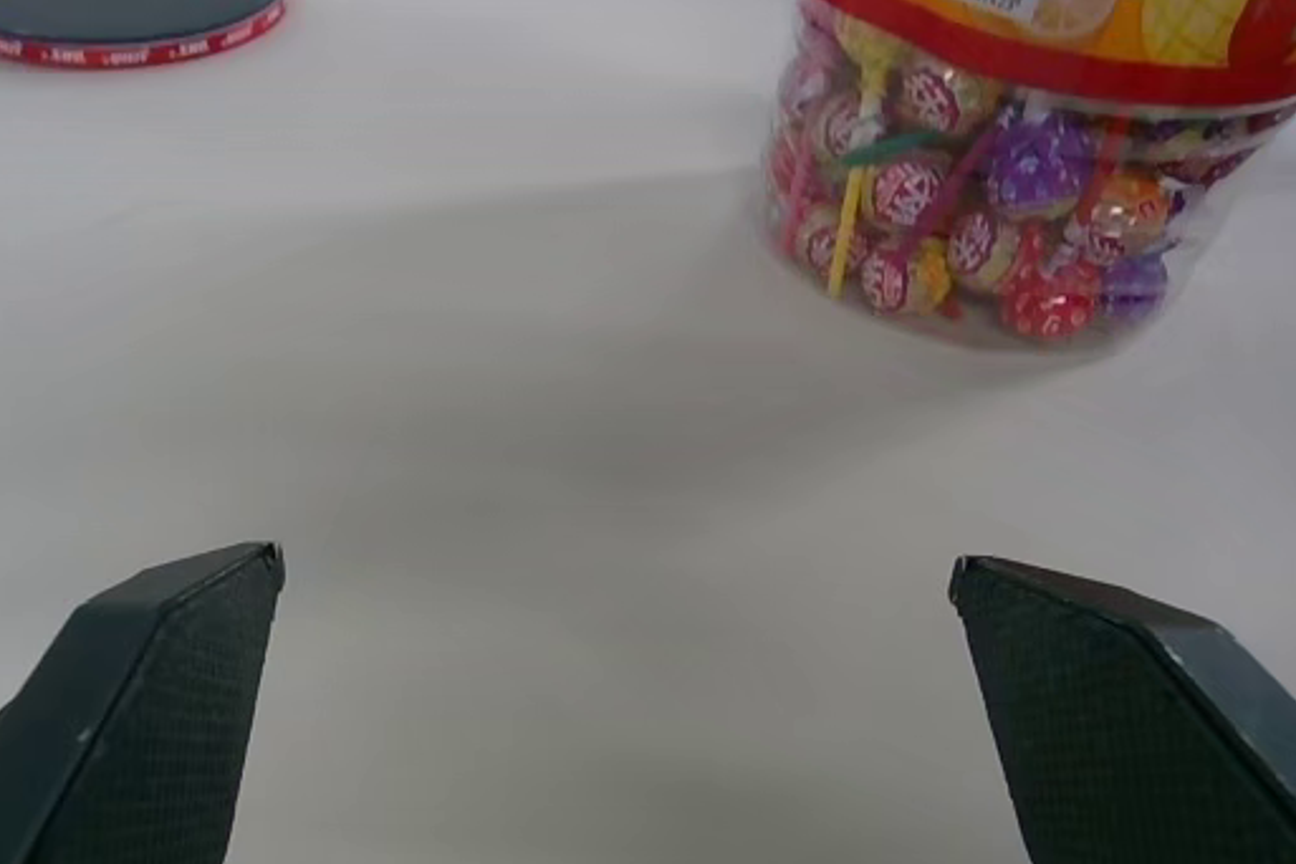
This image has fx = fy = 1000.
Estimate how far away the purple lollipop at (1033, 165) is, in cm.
22.3
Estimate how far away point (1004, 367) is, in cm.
25.7
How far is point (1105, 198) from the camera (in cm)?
23.4
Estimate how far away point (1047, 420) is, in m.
0.245
